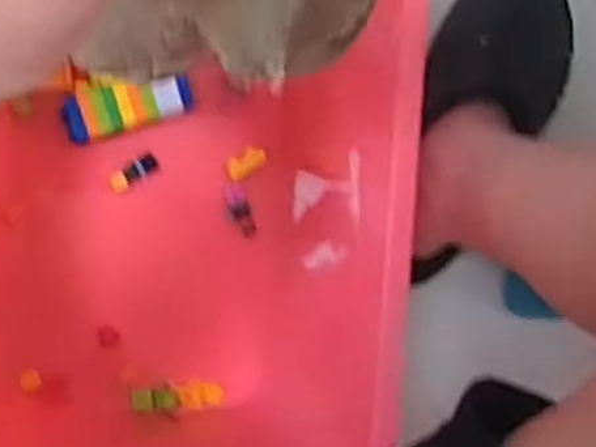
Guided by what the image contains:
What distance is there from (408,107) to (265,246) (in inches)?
8.31

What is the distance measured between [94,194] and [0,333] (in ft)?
0.433

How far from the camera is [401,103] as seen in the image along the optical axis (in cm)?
59.1

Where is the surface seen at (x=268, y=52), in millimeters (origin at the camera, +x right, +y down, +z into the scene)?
(-9, -49, 276)

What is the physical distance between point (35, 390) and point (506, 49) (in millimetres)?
442

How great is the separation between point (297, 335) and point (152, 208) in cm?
15.4

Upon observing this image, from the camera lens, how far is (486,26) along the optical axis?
2.495 ft

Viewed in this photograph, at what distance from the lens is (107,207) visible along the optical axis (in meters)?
0.728

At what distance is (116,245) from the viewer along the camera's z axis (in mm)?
735

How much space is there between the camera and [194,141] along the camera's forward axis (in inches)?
29.33

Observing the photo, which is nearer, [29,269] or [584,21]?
[29,269]

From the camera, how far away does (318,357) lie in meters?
0.755

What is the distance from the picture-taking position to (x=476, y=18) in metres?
0.769

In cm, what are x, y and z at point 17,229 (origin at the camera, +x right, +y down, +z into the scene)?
(-21.6, 0.3, 70.5)

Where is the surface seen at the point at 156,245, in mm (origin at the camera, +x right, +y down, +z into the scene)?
(-113, 17, 744)

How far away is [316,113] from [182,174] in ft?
0.373

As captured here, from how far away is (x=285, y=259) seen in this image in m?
0.758

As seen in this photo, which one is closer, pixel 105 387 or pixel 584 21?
pixel 105 387

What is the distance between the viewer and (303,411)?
2.363 ft

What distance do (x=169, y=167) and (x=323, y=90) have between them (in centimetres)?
13.2

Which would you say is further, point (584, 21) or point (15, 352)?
point (584, 21)
